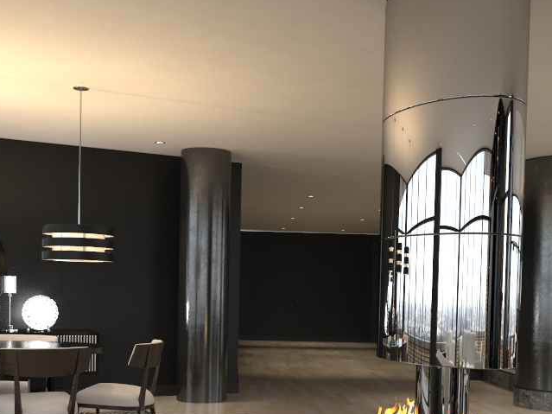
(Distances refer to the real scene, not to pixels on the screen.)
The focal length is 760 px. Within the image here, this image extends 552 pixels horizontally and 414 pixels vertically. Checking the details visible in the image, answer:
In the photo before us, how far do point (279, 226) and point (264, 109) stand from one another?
1132 cm

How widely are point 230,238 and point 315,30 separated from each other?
4.68 metres

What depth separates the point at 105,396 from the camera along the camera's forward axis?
5598 millimetres

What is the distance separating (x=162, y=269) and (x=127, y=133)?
1.72 meters

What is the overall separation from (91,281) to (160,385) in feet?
4.63

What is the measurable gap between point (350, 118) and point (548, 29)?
2483 millimetres

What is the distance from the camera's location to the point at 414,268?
3500mm

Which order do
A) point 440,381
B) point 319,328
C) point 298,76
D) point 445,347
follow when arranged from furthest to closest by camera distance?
point 319,328
point 298,76
point 440,381
point 445,347

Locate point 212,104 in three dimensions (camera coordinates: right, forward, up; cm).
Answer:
(-52, 643, 83)

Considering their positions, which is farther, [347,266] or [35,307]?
[347,266]

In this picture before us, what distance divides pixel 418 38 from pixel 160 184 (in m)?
5.49

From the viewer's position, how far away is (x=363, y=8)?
4.27 meters

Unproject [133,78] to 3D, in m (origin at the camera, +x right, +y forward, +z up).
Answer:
(-1.03, 5.72, 0.92)

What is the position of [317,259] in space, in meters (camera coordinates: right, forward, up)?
(1.04, 19.18, -1.32)

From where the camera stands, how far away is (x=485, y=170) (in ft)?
11.0

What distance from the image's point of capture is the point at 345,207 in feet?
44.7

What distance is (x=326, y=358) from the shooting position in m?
14.1

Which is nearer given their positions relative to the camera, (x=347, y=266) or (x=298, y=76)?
(x=298, y=76)

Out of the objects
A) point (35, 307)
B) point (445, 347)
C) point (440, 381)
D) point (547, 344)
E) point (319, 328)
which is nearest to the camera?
point (445, 347)

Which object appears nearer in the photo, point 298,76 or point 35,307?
point 298,76

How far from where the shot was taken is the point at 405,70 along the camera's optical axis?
3.69 metres

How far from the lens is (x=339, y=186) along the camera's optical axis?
36.0 feet

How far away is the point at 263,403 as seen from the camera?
8100 mm
